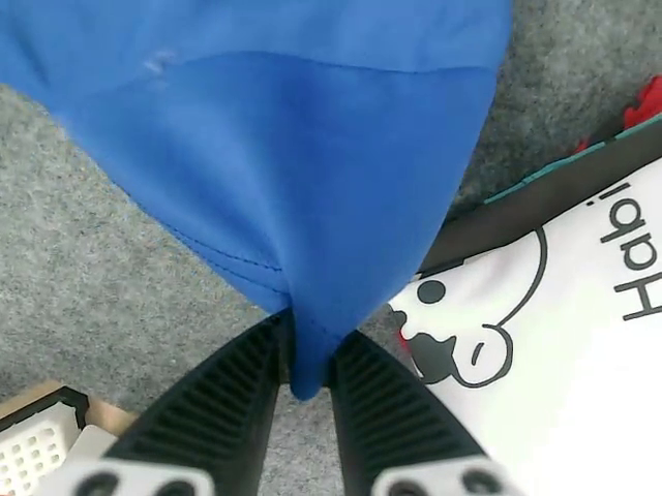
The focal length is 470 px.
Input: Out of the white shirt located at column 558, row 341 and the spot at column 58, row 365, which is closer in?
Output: The white shirt located at column 558, row 341 is closest.
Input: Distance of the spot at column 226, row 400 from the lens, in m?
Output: Its depth is about 0.095 metres.
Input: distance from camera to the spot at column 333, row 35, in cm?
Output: The camera is 16.7 centimetres from the spot at column 333, row 35.
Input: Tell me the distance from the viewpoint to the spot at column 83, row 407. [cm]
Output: Approximately 26.7 centimetres.
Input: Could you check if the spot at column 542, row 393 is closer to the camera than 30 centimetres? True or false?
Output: True.
